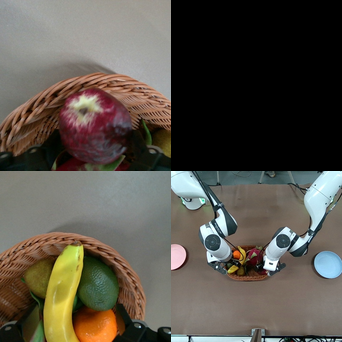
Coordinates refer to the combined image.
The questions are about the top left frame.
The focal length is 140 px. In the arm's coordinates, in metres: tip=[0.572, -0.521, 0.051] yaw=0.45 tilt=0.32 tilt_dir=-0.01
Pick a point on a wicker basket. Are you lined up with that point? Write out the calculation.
Wicker basket: at (107, 82)
Going straight down, the gripper lands at: (96, 139)
Error right in the picture ≈ 0.010 m
Error up in the picture ≈ 0.071 m
Picture right, in the arm's axes = (cos(yaw), sin(yaw)) = (cos(0.45), sin(0.45)) = (0.900, 0.435)
Picture up, in the arm's axes = (-sin(yaw), cos(yaw)) = (-0.435, 0.900)
Move = error right · picture right + error up · picture up = 0.010 · (0.900, 0.435) + 0.071 · (-0.435, 0.900) = (-0.022, 0.068) m
Goal = tip + move = (0.572, -0.521) + (-0.022, 0.068) = (0.550, -0.453) m
Distance to move = √((-0.022)² + 0.068²) = 0.071 m
Lined up (within 0.02 m)? 0.071 ≥ 0.02, so no
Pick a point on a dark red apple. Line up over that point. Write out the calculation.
Dark red apple: at (94, 124)
Going straight down, the gripper lands at: (96, 139)
Error right in the picture ≈ -0.009 m
Error up in the picture ≈ 0.040 m
Picture right, in the arm's axes = (cos(yaw), sin(yaw)) = (cos(0.45), sin(0.45)) = (0.900, 0.435)
Picture up, in the arm's axes = (-sin(yaw), cos(yaw)) = (-0.435, 0.900)
Move = error right · picture right + error up · picture up = -0.009 · (0.900, 0.435) + 0.040 · (-0.435, 0.900) = (-0.025, 0.032) m
Goal = tip + move = (0.572, -0.521) + (-0.025, 0.032) = (0.547, -0.489) m
Distance to move = √((-0.025)² + 0.032²) = 0.041 m
Lined up before the move (within 0.02 m)? 0.041 ≥ 0.02, so no
